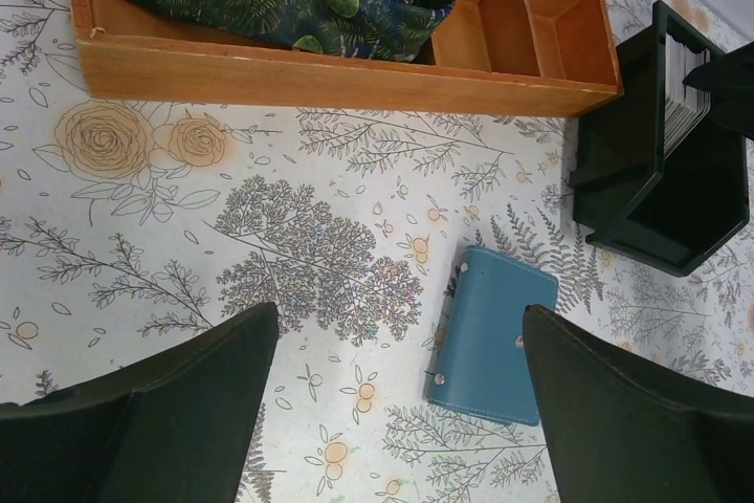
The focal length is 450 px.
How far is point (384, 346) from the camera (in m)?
0.270
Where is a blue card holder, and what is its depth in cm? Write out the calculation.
Position in the image: (481, 388)
Opposite edges: (481, 417), (519, 262)
Apparent size = sqrt((519 - 481)^2 + (417 - 262)^2) = 160 px
Real size ≈ 10.3 cm
Distance from the camera = focal length * real size / apparent size = 450 * 10.3 / 160 = 29.0 cm
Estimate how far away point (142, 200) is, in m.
0.217
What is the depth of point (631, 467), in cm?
7.9
